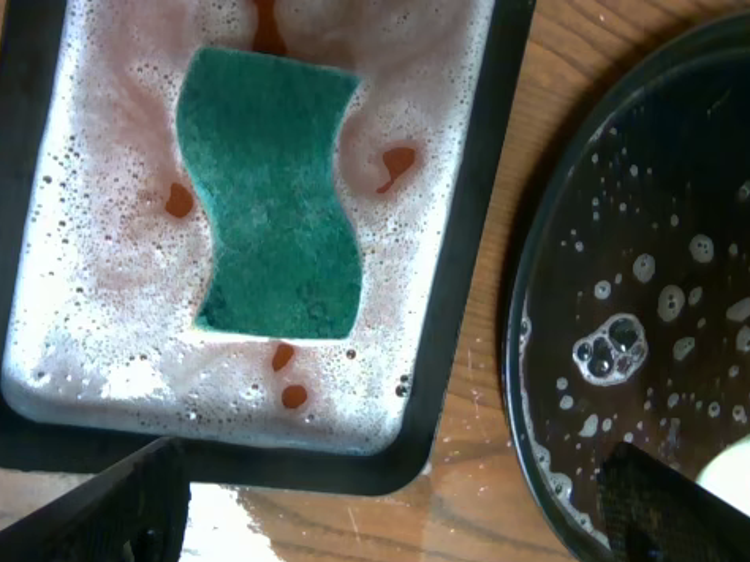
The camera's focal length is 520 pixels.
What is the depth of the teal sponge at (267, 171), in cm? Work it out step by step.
Real size ≈ 11.3 cm
Edges: (265, 56), (272, 336)
Apparent size = √((272 - 265)² + (336 - 56)²) = 280 px
Depth = focal length · real size / apparent size = 520 · 11.3 / 280 = 21.0 cm
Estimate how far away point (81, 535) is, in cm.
6.4
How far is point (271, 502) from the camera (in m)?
0.257
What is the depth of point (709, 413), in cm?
31.8
